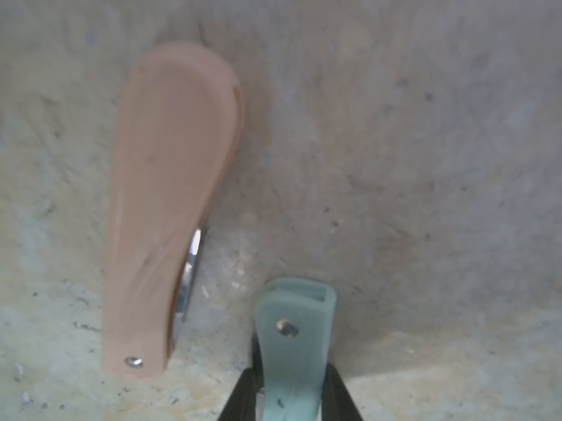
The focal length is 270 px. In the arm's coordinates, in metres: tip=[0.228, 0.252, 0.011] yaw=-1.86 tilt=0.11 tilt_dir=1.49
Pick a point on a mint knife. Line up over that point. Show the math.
Mint knife: pixel (295, 339)
Where the gripper would land: (294, 370)
Error right in the picture ≈ 0.002 m
Error up in the picture ≈ 0.022 m
Picture right, in the arm's axes = (cos(yaw), sin(yaw)) = (cos(-1.86), sin(-1.86)) = (-0.285, -0.958)
Picture up, in the arm's axes = (-sin(yaw), cos(yaw)) = (0.958, -0.285)
Move = error right × picture right + error up × picture up = 0.002 × (-0.285, -0.958) + 0.022 × (0.958, -0.285) = (0.021, -0.008) m
Target = tip + move = (0.228, 0.252) + (0.021, -0.008) = (0.249, 0.244) m
Length of the move = √(0.021² + (-0.008)²) = 0.022 m
Lined up already (within 0.02 m)? 0.022 ≥ 0.02, so no
